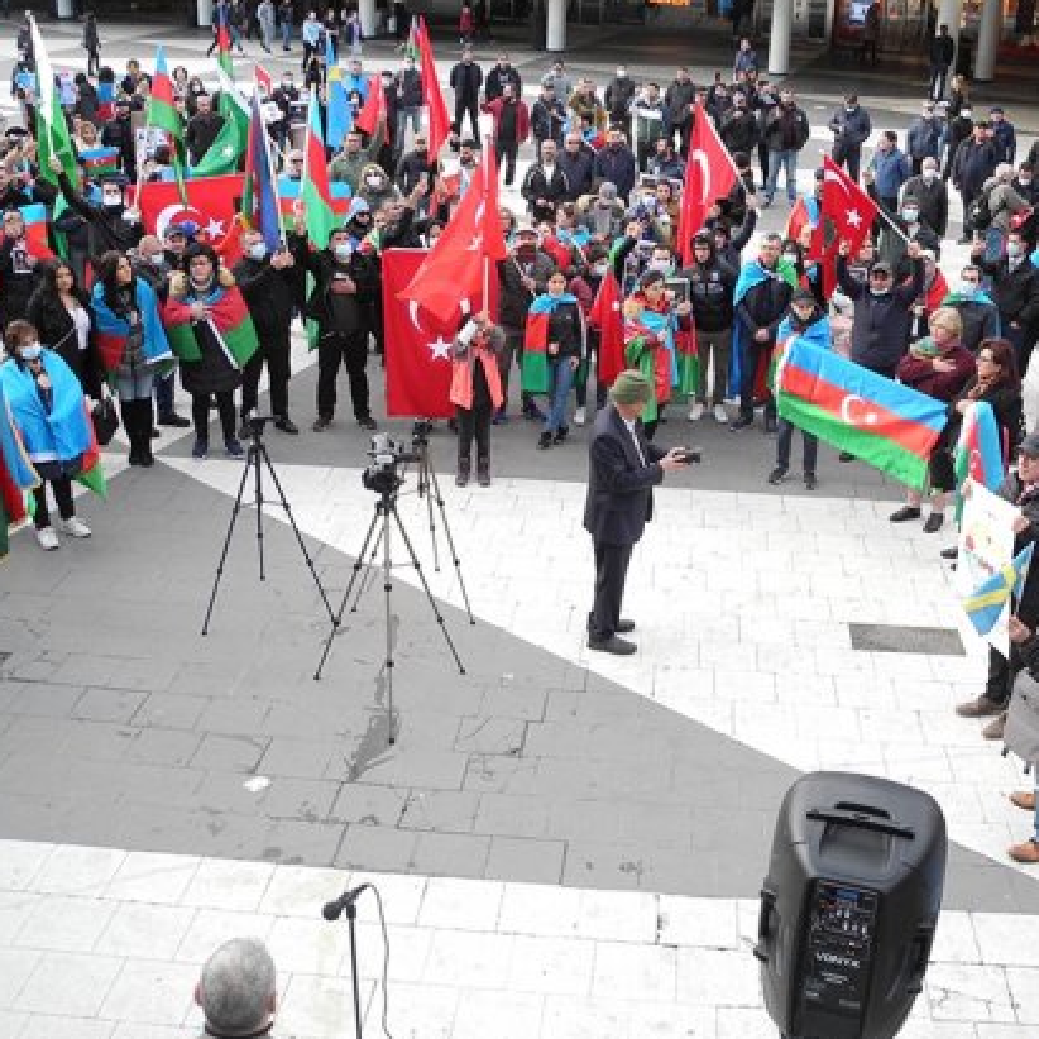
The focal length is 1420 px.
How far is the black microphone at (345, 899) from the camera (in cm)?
534.4
